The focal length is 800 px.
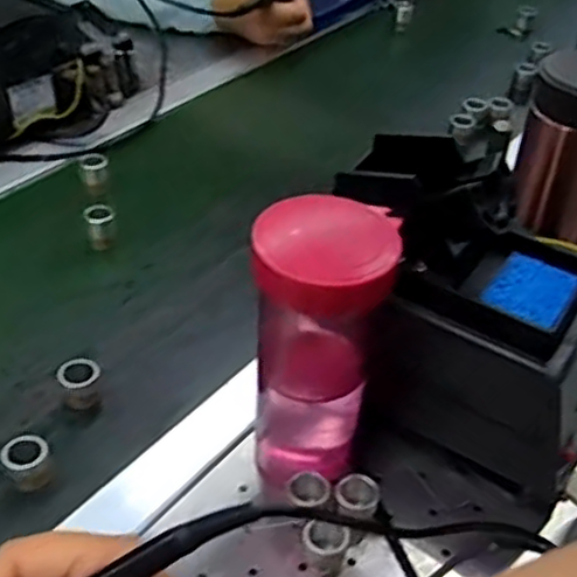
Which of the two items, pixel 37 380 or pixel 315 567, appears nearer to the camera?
pixel 315 567

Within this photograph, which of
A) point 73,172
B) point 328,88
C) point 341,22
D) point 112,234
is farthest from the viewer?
point 341,22

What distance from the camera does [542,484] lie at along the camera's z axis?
18.60 inches

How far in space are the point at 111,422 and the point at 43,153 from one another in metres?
0.370

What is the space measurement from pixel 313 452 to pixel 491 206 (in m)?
0.175

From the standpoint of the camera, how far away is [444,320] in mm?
446

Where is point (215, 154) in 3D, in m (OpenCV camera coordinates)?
(-0.069, -0.127, 0.778)

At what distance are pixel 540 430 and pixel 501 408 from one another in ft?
0.080

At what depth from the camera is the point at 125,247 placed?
0.675m

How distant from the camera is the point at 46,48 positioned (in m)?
0.801

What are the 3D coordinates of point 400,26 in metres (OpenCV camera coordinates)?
(0.166, -0.387, 1.211)

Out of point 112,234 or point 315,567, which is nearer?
point 315,567

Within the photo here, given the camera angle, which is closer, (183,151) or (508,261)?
(508,261)

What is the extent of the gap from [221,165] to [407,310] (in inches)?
13.72

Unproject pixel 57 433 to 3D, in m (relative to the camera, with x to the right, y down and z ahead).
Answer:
(-0.146, 0.092, 0.507)

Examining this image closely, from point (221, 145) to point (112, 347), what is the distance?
0.308 m

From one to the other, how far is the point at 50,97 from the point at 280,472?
0.506 meters

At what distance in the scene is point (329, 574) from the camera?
1.432ft

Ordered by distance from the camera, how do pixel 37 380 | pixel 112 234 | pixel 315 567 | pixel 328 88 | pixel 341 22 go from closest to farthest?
pixel 315 567 → pixel 37 380 → pixel 112 234 → pixel 328 88 → pixel 341 22

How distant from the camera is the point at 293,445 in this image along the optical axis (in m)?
0.471

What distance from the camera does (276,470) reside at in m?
0.479

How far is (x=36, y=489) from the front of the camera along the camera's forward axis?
1.567 feet

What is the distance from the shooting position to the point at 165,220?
0.689 m
